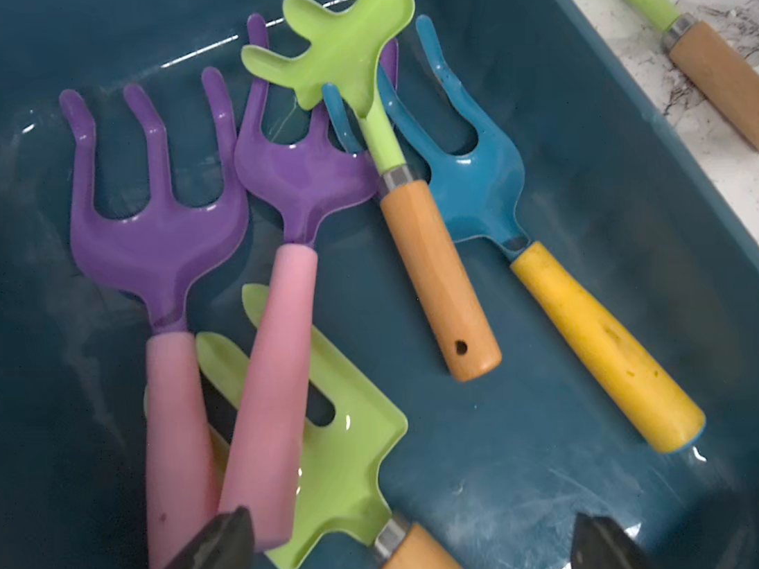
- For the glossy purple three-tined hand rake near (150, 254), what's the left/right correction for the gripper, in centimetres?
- Roughly 10.8 centimetres left.
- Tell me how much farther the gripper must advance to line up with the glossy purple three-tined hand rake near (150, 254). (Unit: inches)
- Roughly 4.5 inches ahead of the tips.
